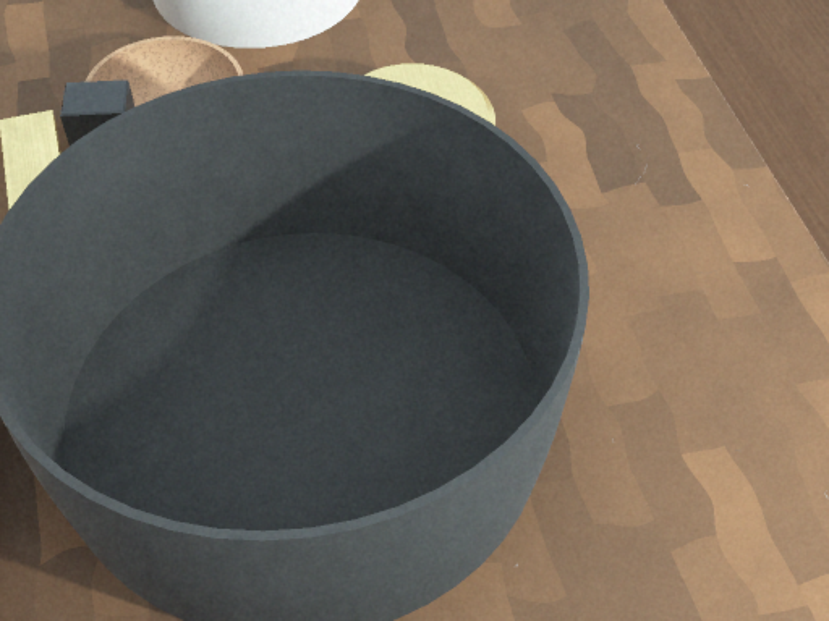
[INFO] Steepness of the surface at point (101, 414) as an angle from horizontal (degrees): 0
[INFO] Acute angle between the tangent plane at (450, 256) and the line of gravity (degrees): 7
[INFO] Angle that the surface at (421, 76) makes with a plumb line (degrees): 90
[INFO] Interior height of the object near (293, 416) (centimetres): 9.4
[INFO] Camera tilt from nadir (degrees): 39
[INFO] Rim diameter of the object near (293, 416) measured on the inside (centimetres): 22.3
